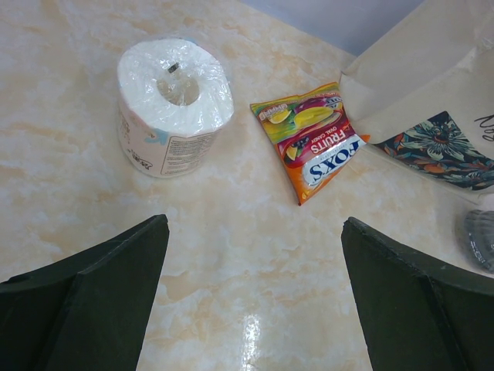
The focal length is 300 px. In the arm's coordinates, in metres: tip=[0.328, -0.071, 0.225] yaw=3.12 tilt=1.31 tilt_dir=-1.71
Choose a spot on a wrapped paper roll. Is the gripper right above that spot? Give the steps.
Wrapped paper roll: pixel (173, 104)
Going straight down, the gripper lands at: (178, 275)
Gap right in the picture ≈ -0.038 m
Gap up in the picture ≈ 0.129 m
Picture right, in the arm's axes = (cos(yaw), sin(yaw)) = (cos(3.12), sin(3.12)) = (-1.000, 0.022)
Picture up, in the arm's axes = (-sin(yaw), cos(yaw)) = (-0.022, -1.000)
Move = gap right × picture right + gap up × picture up = -0.038 × (-1.000, 0.022) + 0.129 × (-0.022, -1.000) = (0.035, -0.130) m
Goal = tip + move = (0.328, -0.071) + (0.035, -0.130) = (0.363, -0.201) m
Distance to move = √(0.035² + (-0.130)²) = 0.135 m
Lined up (within 0.02 m)? 0.135 ≥ 0.02, so no
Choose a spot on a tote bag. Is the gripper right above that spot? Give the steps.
Tote bag: pixel (432, 101)
Going straight down, the gripper lands at: (178, 275)
Gap right in the picture ≈ 0.264 m
Gap up in the picture ≈ 0.202 m
Picture right, in the arm's axes = (cos(yaw), sin(yaw)) = (cos(3.12), sin(3.12)) = (-1.000, 0.022)
Picture up, in the arm's axes = (-sin(yaw), cos(yaw)) = (-0.022, -1.000)
Move = gap right × picture right + gap up × picture up = 0.264 × (-1.000, 0.022) + 0.202 × (-0.022, -1.000) = (-0.268, -0.196) m
Goal = tip + move = (0.328, -0.071) + (-0.268, -0.196) = (0.060, -0.267) m
Distance to move = √((-0.268)² + (-0.196)²) = 0.332 m
Lined up (within 0.02 m)? 0.332 ≥ 0.02, so no
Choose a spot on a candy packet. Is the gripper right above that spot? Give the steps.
Candy packet: pixel (312, 140)
Going straight down, the gripper lands at: (178, 275)
Gap right in the picture ≈ 0.143 m
Gap up in the picture ≈ 0.168 m
Picture right, in the arm's axes = (cos(yaw), sin(yaw)) = (cos(3.12), sin(3.12)) = (-1.000, 0.022)
Picture up, in the arm's axes = (-sin(yaw), cos(yaw)) = (-0.022, -1.000)
Move = gap right × picture right + gap up × picture up = 0.143 × (-1.000, 0.022) + 0.168 × (-0.022, -1.000) = (-0.147, -0.165) m
Goal = tip + move = (0.328, -0.071) + (-0.147, -0.165) = (0.181, -0.236) m
Distance to move = √((-0.147)² + (-0.165)²) = 0.221 m
Lined up (within 0.02 m)? 0.221 ≥ 0.02, so no
